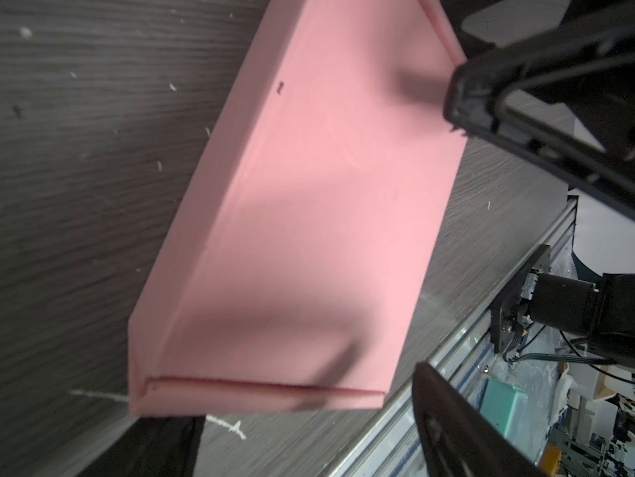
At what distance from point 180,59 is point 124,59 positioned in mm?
17

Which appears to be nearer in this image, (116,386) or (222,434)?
(116,386)

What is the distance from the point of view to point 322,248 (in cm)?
8.8

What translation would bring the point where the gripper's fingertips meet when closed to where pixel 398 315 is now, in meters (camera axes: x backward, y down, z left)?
(-0.025, -0.016, -0.040)

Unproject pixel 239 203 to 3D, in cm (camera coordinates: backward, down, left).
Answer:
(-7.0, -0.9, 2.1)

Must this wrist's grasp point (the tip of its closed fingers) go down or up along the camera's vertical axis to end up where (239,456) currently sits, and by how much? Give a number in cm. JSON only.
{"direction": "down", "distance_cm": 5.2}

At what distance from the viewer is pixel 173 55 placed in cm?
8.8

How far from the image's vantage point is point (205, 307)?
6.8cm

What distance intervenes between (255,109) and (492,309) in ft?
1.167

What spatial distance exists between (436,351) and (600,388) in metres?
0.712

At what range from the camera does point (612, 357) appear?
30.4 centimetres

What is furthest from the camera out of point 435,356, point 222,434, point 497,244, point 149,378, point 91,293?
point 497,244

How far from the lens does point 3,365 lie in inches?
2.94

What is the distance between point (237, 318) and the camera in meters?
0.074

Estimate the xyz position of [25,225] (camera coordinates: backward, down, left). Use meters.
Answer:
(-0.072, -0.003, 0.083)

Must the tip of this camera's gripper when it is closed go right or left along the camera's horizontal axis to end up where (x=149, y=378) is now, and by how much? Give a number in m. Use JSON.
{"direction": "left", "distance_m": 0.036}

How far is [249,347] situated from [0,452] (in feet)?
0.262

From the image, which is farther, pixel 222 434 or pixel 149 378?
pixel 222 434

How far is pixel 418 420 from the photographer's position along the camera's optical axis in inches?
3.64

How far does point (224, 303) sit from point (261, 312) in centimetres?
1.2

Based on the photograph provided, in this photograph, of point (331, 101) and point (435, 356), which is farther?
point (435, 356)

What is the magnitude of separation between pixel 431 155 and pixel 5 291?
5.97 inches

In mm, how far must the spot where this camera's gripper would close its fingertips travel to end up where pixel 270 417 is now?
64

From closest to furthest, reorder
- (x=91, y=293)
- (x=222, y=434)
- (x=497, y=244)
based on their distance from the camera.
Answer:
(x=91, y=293)
(x=222, y=434)
(x=497, y=244)

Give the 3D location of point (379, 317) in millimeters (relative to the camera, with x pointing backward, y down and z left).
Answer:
(-112, 30, -25)

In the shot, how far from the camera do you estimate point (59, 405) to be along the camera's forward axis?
85mm

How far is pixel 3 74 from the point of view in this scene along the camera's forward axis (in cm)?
6.5
